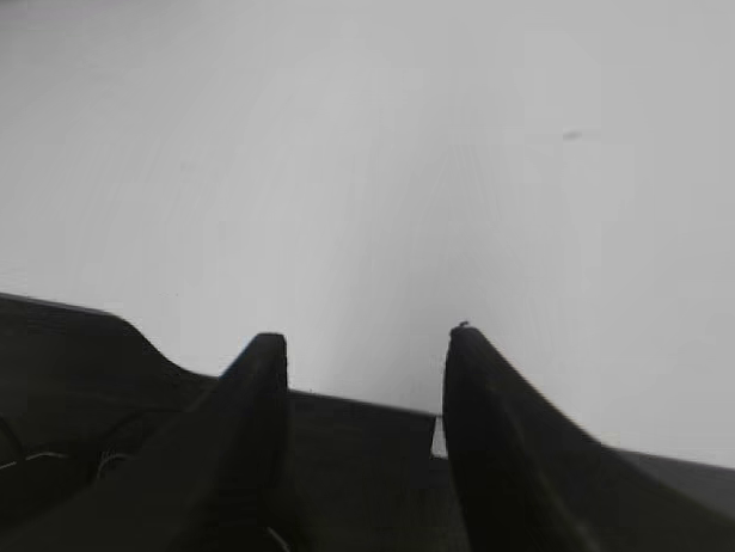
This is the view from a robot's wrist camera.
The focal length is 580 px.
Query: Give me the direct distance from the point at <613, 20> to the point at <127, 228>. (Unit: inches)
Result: 12.9 in
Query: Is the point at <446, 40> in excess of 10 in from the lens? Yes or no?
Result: yes
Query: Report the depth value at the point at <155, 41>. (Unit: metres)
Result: Roughly 0.363 m.
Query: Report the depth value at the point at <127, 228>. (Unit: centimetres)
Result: About 33.0 cm from the camera.
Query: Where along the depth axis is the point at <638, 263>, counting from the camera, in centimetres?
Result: About 33.4 cm.
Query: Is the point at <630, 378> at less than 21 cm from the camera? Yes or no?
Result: no
